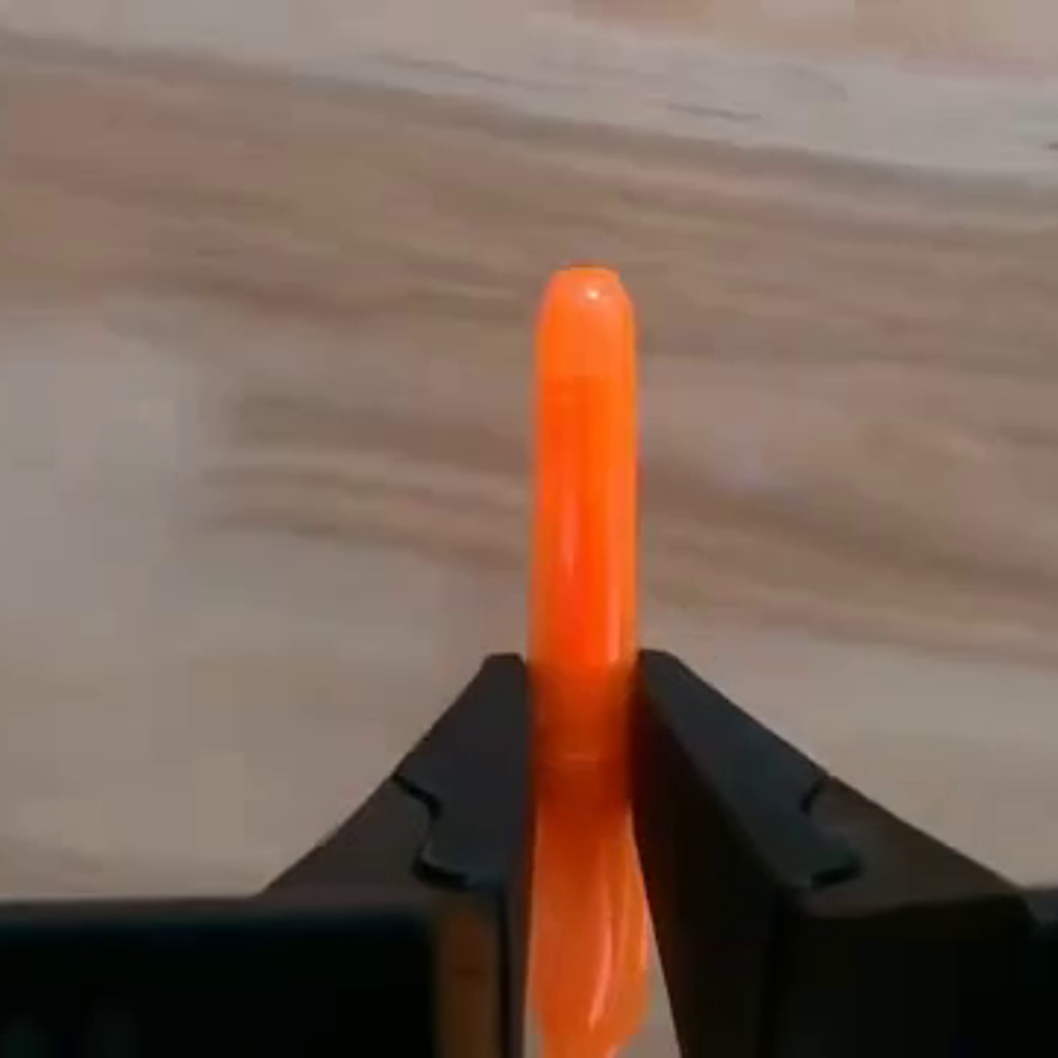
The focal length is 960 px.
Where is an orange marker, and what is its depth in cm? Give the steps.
Position in the image: (586, 871)
Edge pixels: (530, 662), (633, 662)
Span in pixels = 633 - 530 = 103 px
True span: about 1.1 cm
Depth = focal length * true span / span in pixels = 960 * 1.1 / 103 = 10.3 cm
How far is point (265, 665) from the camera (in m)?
0.134
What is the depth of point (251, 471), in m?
0.129
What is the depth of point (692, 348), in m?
0.132
